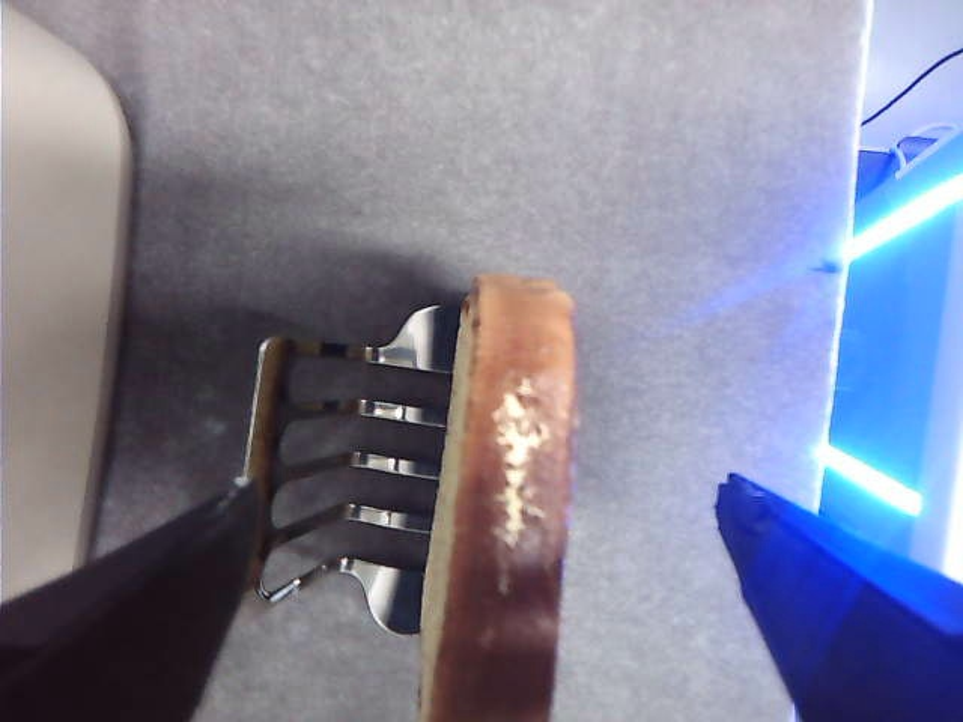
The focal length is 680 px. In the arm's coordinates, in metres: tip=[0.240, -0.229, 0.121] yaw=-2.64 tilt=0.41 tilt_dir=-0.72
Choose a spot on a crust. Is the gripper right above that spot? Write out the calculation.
Crust: at (512, 480)
Going straight down, the gripper lands at: (539, 445)
Offset right in the picture: about 0.008 m, ignoring height (the point only appears left of the landing spot because of the viewpoint)
Offset up in the picture: about 0.009 m, ignoring height (the point only appears below the landing spot because of the viewpoint)
Picture right, in the arm's axes = (cos(yaw), sin(yaw)) = (cos(-2.64), sin(-2.64)) = (-0.877, -0.481)
Picture up, in the arm's axes = (-sin(yaw), cos(yaw)) = (0.481, -0.877)
Move = offset right * picture right + offset up * picture up = 0.008 * (-0.877, -0.481) + 0.009 * (0.481, -0.877) = (-0.003, -0.012) m
Goal = tip + move = (0.240, -0.229) + (-0.003, -0.012) = (0.237, -0.241) m
Length of the move = sqrt((-0.003)^2 + (-0.012)^2) = 0.012 m
Lined up (within 0.02 m)? 0.012 < 0.02, so yes
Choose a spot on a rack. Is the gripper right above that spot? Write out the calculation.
Rack: at (345, 468)
Going straight down, the gripper lands at: (539, 445)
Offset right in the picture: about -0.071 m
Offset up in the picture: about -0.008 m
Picture right, in the arm's axes = (cos(yaw), sin(yaw)) = (cos(-2.64), sin(-2.64)) = (-0.877, -0.481)
Picture up, in the arm's axes = (-sin(yaw), cos(yaw)) = (0.481, -0.877)
Move = offset right * picture right + offset up * picture up = -0.071 * (-0.877, -0.481) + (-0.008) * (0.481, -0.877) = (0.058, 0.041) m
Goal = tip + move = (0.240, -0.229) + (0.058, 0.041) = (0.298, -0.188) m
Length of the move = sqrt(0.058^2 + 0.041^2) = 0.071 m
Lined up (within 0.02 m)? 0.071 >= 0.02, so no
